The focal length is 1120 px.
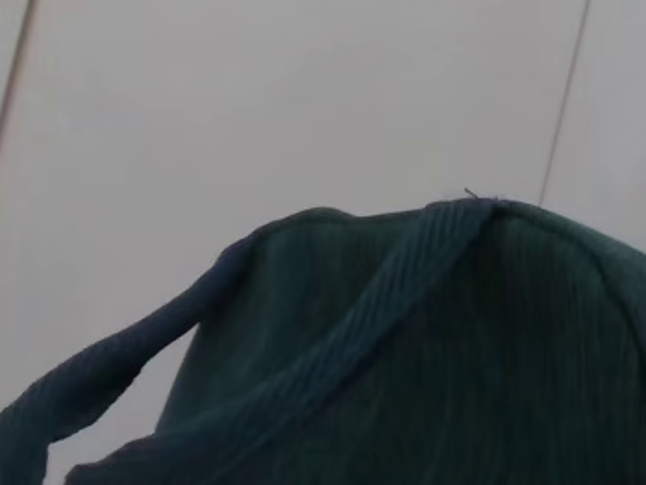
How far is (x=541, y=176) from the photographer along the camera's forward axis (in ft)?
2.324

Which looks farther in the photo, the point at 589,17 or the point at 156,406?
the point at 589,17

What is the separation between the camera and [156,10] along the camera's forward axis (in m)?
0.492

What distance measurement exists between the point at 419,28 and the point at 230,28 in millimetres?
129

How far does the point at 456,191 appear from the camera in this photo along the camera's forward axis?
0.655m

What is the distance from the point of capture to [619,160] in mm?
766

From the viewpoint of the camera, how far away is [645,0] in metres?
0.748

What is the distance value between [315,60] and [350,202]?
82mm

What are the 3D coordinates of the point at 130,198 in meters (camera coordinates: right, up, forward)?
(-0.085, 0.019, 0.501)

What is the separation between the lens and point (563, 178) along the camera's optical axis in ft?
2.378

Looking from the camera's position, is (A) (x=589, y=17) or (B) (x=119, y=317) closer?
(B) (x=119, y=317)

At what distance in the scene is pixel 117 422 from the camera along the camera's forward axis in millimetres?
520

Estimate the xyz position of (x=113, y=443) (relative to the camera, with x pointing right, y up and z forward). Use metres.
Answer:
(-0.095, -0.091, 0.521)

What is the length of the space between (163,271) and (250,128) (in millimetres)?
80

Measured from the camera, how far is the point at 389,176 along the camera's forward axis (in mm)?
613

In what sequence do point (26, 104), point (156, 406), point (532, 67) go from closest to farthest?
point (26, 104)
point (156, 406)
point (532, 67)

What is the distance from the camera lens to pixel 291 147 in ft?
1.838

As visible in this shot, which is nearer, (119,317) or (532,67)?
(119,317)

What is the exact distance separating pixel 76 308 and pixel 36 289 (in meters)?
0.022

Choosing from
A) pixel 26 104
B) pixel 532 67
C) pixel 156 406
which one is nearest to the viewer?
pixel 26 104

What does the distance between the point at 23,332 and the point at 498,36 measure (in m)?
0.327

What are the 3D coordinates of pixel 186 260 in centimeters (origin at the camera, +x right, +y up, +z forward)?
(-6.4, -0.8, 52.9)

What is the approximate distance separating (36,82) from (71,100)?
0.69 inches
